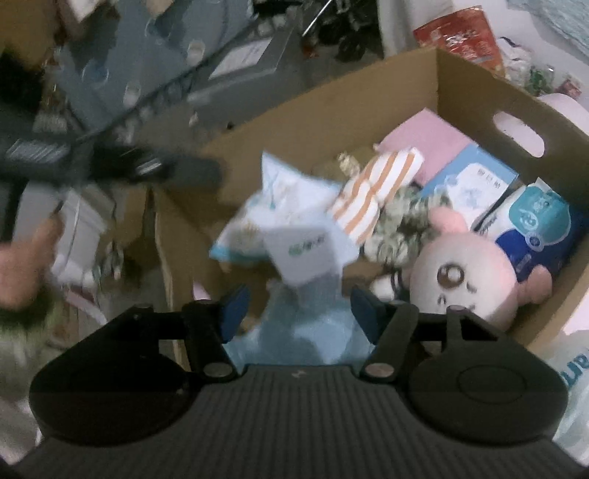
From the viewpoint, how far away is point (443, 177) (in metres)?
0.288

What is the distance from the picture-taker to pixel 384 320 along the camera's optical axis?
0.090 m

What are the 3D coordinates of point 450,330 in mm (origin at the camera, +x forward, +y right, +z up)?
(71, 47, -32)

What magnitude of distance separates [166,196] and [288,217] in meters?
0.137

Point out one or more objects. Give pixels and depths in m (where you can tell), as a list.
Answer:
- pale blue soft packet [295,332]
- striped orange cloth [372,192]: 0.278 m
- pink plush toy [468,273]: 0.176 m

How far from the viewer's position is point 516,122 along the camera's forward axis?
0.710 ft

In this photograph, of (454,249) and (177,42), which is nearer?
(454,249)

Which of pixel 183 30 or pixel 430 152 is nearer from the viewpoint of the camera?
pixel 430 152

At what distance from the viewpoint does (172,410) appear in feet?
0.131

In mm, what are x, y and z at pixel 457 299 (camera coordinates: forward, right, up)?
(173, 118, -54)

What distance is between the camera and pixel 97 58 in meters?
1.371

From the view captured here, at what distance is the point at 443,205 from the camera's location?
26.3 cm

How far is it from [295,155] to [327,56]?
161.3 cm

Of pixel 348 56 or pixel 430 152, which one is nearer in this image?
pixel 430 152

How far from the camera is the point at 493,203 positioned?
0.820ft

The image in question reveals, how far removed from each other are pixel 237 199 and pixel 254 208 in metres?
0.038

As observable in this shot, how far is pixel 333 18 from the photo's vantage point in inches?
51.81

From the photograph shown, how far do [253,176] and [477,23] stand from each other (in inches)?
52.27
